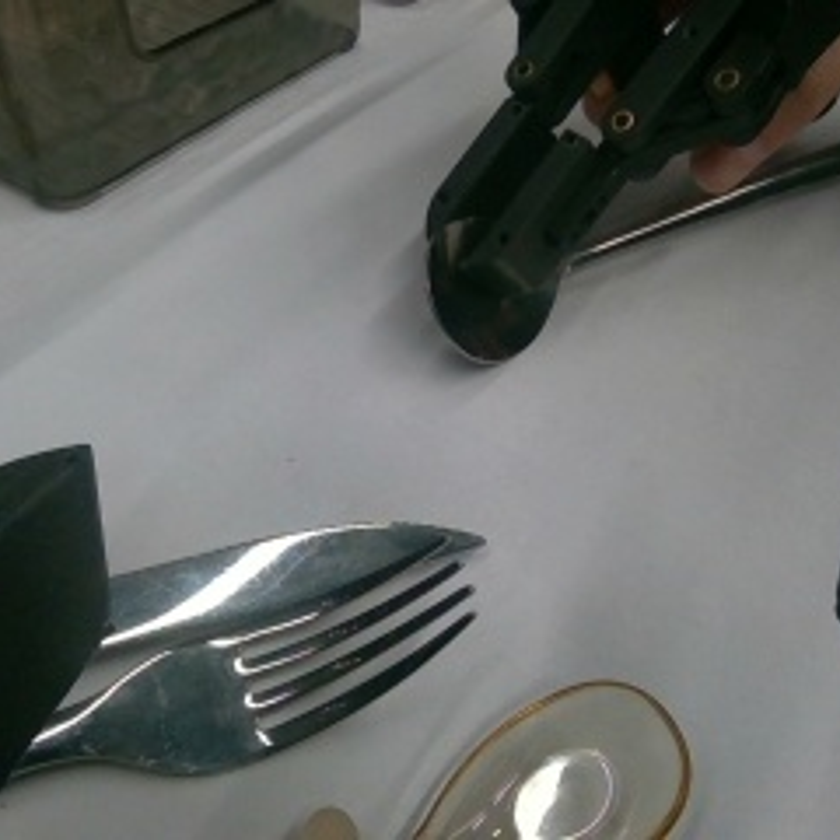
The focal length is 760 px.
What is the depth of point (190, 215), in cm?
21.9
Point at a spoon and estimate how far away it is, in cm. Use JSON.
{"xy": [491, 320], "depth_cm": 17.7}
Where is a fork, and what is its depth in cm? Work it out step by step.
Position in the image: (183, 722)
Edges: (228, 638), (262, 752)
Size in the image = sqrt((262 - 228)**2 + (752 - 638)**2) = 119 px
Actual size ~ 2.0 cm
Depth = focal length * actual size / size in the image = 760 * 2.0 / 119 = 12.8 cm
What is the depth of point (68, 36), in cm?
18.7
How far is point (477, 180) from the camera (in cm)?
18.3
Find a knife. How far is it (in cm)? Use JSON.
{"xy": [260, 582], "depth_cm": 14.5}
